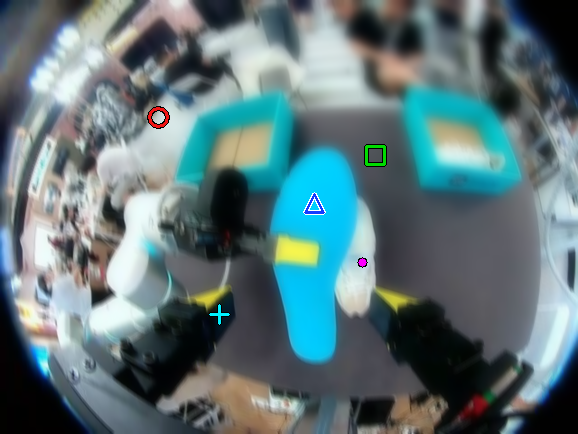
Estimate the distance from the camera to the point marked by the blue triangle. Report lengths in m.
0.192m.
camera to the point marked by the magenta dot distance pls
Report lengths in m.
0.346m.
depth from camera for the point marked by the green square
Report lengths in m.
0.533m.
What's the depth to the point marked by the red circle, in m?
2.610m.
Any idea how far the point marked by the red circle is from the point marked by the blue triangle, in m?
4.387m.
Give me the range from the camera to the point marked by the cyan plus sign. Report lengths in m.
0.081m.
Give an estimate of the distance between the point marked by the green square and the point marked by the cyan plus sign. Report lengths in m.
0.584m.
